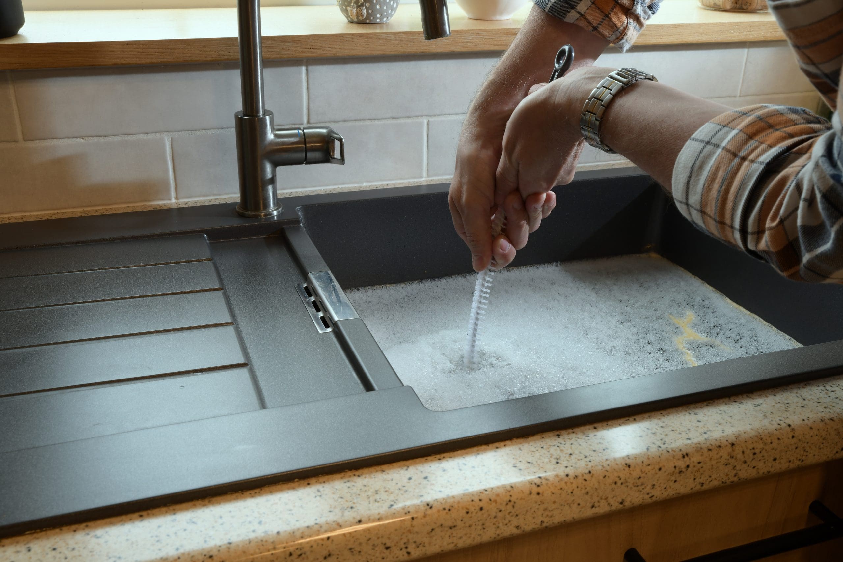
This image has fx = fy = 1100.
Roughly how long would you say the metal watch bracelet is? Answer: 66 millimetres
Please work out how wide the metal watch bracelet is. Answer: 16 millimetres
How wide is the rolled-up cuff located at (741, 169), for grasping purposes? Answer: 110 millimetres
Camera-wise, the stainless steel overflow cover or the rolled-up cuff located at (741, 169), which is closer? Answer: The rolled-up cuff
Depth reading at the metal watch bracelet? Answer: 879 millimetres
